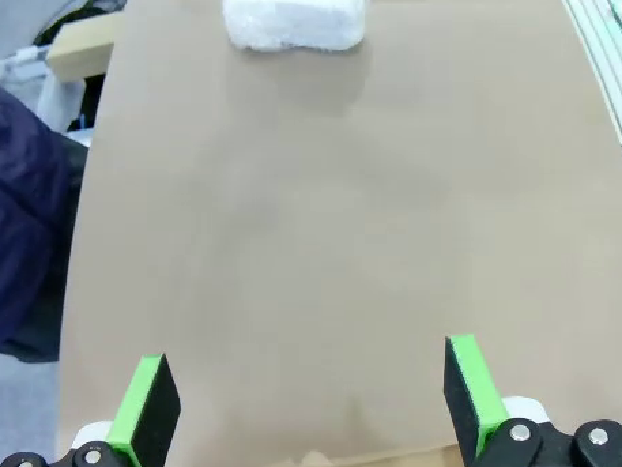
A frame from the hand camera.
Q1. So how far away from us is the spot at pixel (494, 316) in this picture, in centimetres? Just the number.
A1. 42.1

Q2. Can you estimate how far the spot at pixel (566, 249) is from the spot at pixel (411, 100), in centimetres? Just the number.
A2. 22.4

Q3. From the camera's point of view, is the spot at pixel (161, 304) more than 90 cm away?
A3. Nope.

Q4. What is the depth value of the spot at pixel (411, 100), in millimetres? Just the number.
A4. 508

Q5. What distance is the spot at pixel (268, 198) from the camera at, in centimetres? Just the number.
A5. 47.7

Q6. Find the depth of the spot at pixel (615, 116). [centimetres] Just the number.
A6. 63.5

